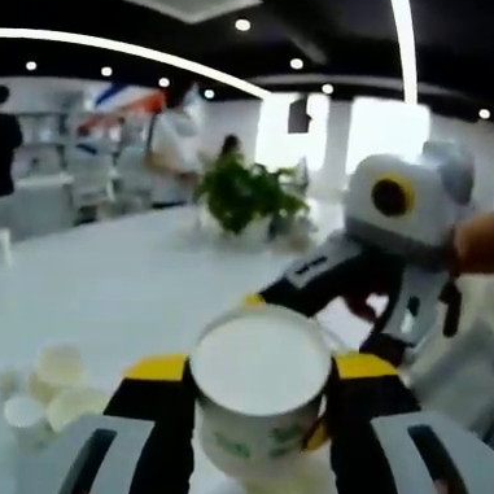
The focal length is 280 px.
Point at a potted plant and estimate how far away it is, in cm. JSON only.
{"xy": [243, 196], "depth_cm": 81.5}
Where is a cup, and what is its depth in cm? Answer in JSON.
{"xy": [259, 362], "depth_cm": 9.1}
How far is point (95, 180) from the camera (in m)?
2.607
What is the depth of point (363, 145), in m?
4.906
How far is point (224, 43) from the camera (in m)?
3.553
